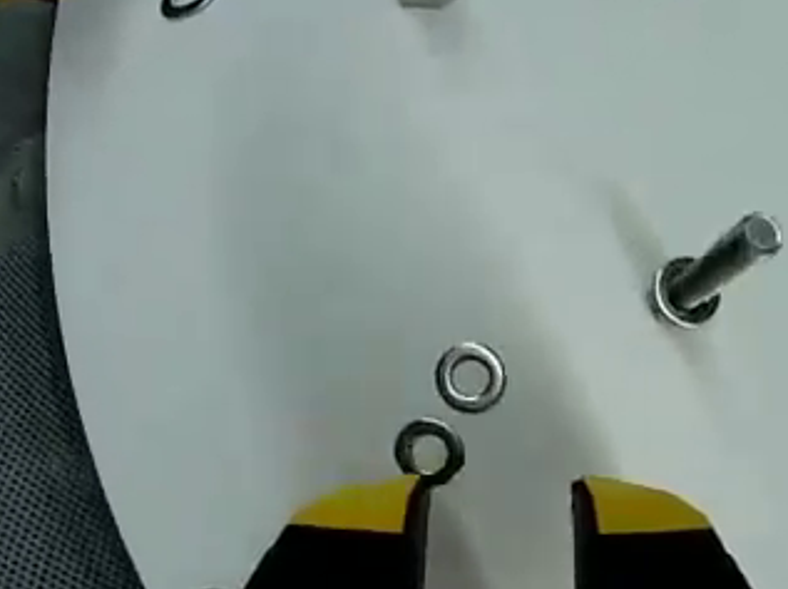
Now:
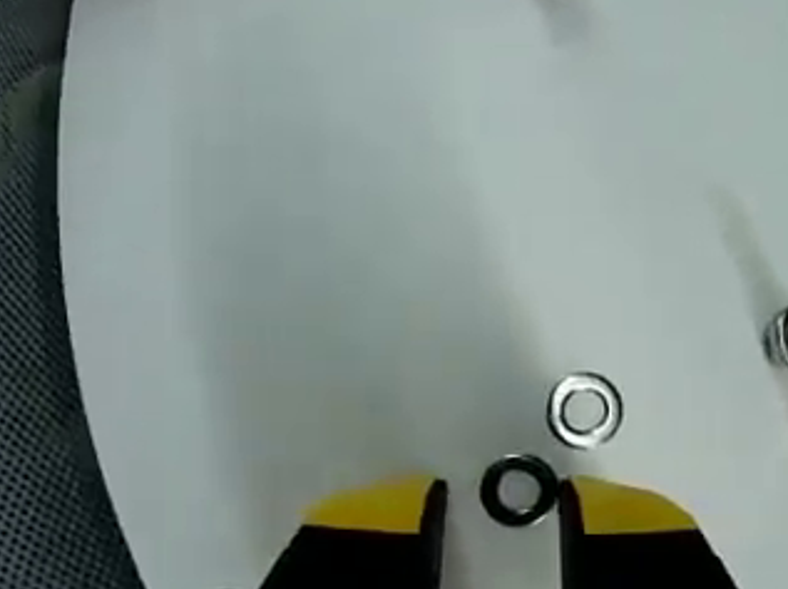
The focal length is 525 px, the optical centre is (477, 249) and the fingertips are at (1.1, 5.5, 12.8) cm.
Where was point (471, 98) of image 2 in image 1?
[361, 116]
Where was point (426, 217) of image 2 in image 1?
[329, 224]
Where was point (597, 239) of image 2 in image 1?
[474, 225]
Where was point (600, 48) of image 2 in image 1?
[477, 52]
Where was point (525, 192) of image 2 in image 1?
[409, 191]
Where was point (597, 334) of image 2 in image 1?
[478, 309]
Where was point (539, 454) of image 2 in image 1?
[439, 420]
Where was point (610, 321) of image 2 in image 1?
[490, 297]
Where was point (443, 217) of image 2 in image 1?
[343, 222]
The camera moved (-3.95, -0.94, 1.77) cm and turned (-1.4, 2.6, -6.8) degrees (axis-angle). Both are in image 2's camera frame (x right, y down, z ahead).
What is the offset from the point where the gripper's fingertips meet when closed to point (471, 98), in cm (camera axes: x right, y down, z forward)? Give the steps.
Same point in image 1: (361, 116)
Lens distortion: small
Corrected for the turn = (361, 116) rotated by (1.4, -2.6, 6.8) degrees = (353, 86)
Disparity in x = 353 − 471 = -118 px
Pixels from centre = 353 − 477 = -124 px
Depth = (focal length × move right − pixels from centre × move ahead) ÷ disparity = (525 × (-3.95) − (-124) × 1.77) ÷ (-118) = (-2073.75 − (-219.48)) ÷ (-118) = -1854.27 ÷ (-118) = 15.7 cm
Right of the camera ≈ -0.2 cm
Down from the camera ≈ -4.7 cm
Offset = (right, down, depth) − fingertips = (-0.2, -4.7, 15.7) − (1.1, 5.5, 12.8) = (-1.3, -10.2, 2.9) cm
Between the fingers? no
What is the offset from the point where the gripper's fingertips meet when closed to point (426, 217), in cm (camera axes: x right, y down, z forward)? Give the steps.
Same point in image 1: (329, 224)
Lens distortion: small
Corrected for the turn = (329, 224) rotated by (1.4, -2.6, 6.8) degrees = (308, 192)
Disparity in x = 308 − 426 = -118 px
Pixels from centre = 308 − 477 = -169 px
Depth = (focal length × move right − pixels from centre × move ahead) ÷ disparity = (525 × (-3.95) − (-169) × 1.77) ÷ (-118) = (-2073.75 − (-299.13)) ÷ (-118) = -1774.62 ÷ (-118) = 15.0 cm
Right of the camera = (x − centre x) × depth ÷ focal length = (426 − 477) × 15.0 ÷ 525 = -1.5 cm
Down from the camera = (y − centre y) × depth ÷ focal length = (217 − 249) × 15.0 ÷ 525 = -0.9 cm
Offset = (right, down, depth) − fingertips = (-1.5, -0.9, 15.0) − (1.1, 5.5, 12.8) = (-2.6, -6.4, 2.2) cm
Between the fingers? no
